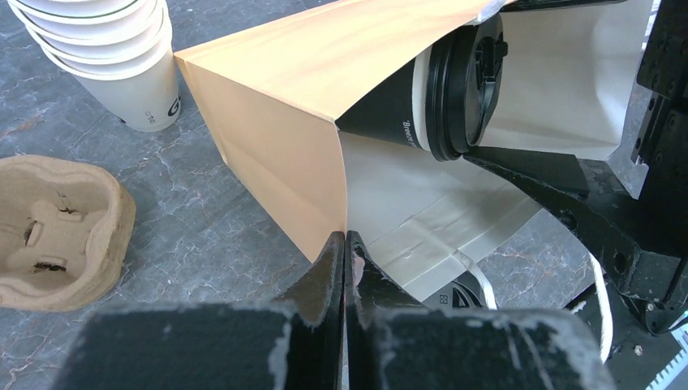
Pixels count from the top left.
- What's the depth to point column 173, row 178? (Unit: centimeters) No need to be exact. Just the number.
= 35
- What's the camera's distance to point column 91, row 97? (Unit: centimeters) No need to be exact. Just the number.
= 35
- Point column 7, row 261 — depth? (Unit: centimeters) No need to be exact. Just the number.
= 26
